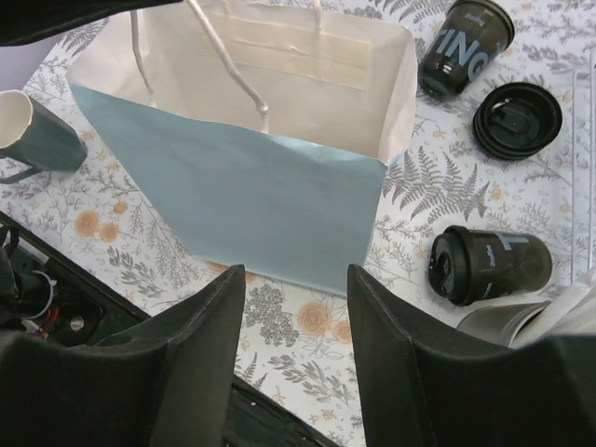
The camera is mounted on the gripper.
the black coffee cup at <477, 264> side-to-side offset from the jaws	Right by 17.7 centimetres.
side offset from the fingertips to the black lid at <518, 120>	Right by 26.7 centimetres.
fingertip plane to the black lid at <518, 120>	30.2 centimetres.
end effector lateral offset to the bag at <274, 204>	Left by 1.8 centimetres.
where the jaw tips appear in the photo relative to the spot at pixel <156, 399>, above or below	Above.
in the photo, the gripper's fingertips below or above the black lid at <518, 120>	Below.
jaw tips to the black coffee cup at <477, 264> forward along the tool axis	12.2 centimetres.
